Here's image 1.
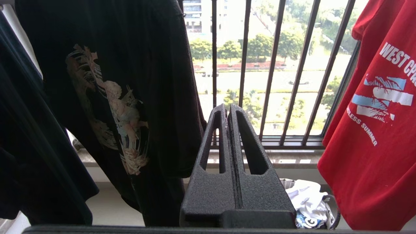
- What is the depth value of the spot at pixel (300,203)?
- 36.3 inches
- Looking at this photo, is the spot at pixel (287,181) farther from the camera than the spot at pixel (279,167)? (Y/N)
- N
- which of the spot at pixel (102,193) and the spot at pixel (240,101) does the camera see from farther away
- The spot at pixel (102,193)
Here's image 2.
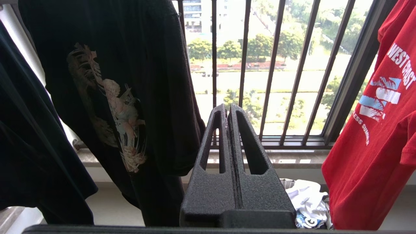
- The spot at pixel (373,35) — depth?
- 34.8 inches
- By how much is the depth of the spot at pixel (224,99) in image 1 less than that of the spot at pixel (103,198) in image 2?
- 7.4 inches
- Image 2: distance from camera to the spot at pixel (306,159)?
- 47.8 inches
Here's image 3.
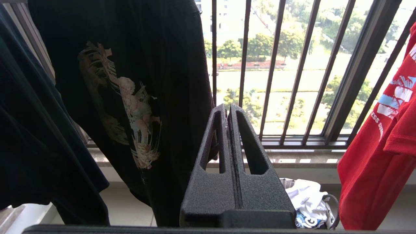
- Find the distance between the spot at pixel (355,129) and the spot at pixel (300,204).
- 22.3 inches
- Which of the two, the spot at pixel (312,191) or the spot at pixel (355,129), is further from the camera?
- The spot at pixel (355,129)
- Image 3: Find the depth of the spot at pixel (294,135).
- 48.9 inches
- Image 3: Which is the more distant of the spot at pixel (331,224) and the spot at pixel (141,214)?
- The spot at pixel (141,214)
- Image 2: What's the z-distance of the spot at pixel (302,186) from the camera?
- 38.5 inches
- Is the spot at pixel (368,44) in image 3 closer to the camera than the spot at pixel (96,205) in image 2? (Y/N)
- Y
